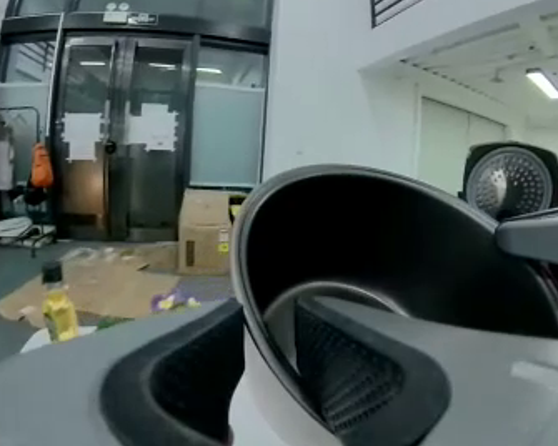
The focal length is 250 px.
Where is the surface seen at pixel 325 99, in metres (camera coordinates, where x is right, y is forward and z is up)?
(0.584, 2.752, 1.483)

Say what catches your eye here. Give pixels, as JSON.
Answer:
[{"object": "pot wall", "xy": [437, 240]}]

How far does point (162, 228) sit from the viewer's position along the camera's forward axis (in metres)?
2.832

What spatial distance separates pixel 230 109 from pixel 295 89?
0.817 meters

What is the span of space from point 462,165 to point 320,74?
10.649ft

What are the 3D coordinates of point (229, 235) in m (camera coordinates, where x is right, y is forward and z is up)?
(-0.444, 2.218, -0.117)

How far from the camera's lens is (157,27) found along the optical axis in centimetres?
208.2

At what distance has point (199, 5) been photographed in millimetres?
2203

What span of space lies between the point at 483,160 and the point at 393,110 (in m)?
3.089

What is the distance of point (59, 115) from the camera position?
6.763 ft

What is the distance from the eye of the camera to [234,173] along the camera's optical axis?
2982mm

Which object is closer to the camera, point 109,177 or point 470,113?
point 109,177

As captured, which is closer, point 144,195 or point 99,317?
point 99,317

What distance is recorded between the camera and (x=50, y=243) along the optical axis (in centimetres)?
223.9

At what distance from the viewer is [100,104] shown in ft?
7.187

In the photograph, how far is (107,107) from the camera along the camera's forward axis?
222.8 cm

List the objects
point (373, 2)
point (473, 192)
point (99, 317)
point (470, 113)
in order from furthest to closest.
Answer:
point (470, 113)
point (373, 2)
point (99, 317)
point (473, 192)

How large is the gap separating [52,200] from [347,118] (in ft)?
12.247
